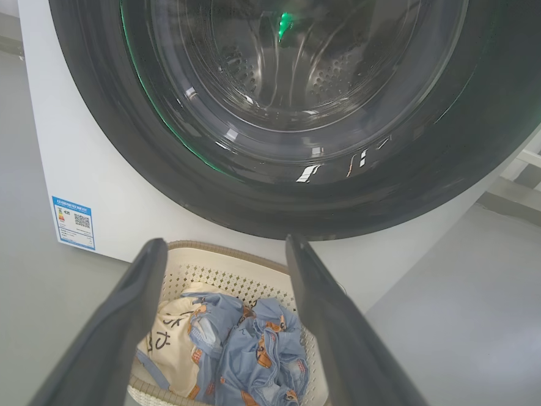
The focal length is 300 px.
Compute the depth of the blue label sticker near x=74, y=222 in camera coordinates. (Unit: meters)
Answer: 0.484 meters
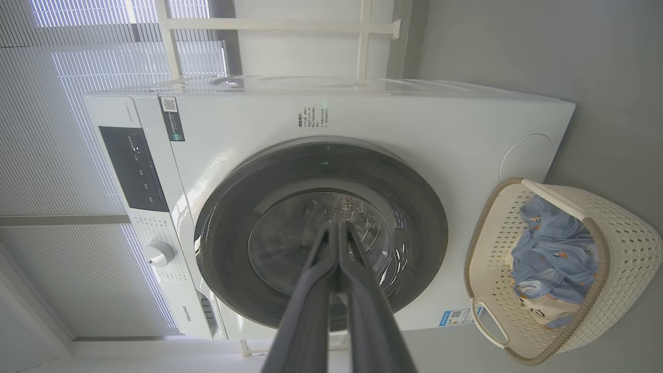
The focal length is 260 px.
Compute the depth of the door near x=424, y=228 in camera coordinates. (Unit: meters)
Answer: 0.475 meters
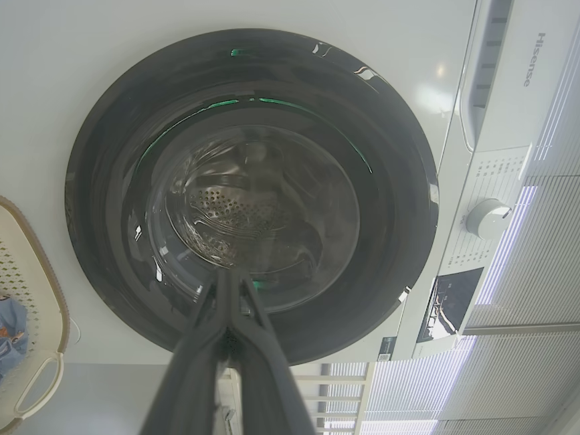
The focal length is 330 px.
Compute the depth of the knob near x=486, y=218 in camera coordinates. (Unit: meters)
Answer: 0.482 meters
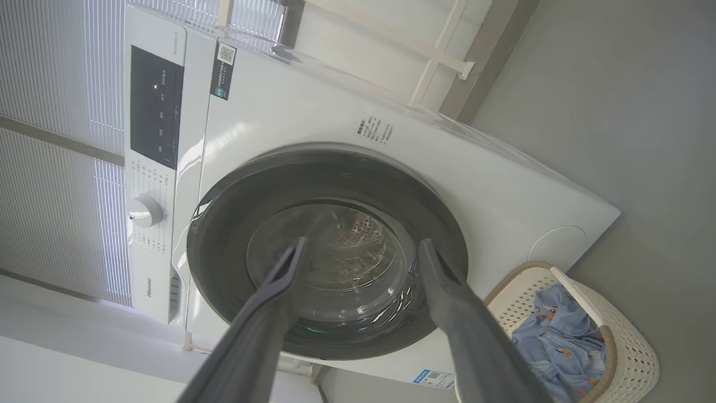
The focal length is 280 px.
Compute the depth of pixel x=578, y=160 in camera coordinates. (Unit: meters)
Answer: 0.609 meters
